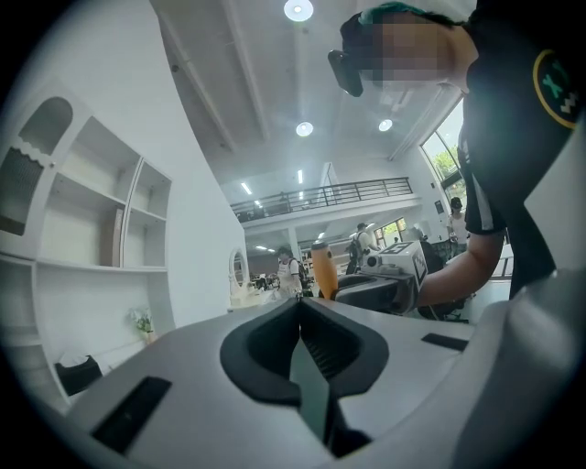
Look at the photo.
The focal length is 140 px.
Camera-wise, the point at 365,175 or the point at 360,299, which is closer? the point at 360,299
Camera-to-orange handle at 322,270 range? 0.5 feet
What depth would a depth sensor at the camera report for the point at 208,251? 5.2 feet
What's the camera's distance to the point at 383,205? 14.6 feet
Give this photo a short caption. Gripper view of a bright, busy workspace
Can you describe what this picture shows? A fisheye view past a gripper's dark jaws shows a person in a dark shirt leaning in on the right, white shelves on the left, and a large room with a railed upper level and other people behind.
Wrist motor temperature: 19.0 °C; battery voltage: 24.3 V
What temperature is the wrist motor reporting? The wrist motor is reporting 19.0 °C.
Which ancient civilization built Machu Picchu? Machu Picchu was built by the Inca.
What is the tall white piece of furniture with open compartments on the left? A shelving unit
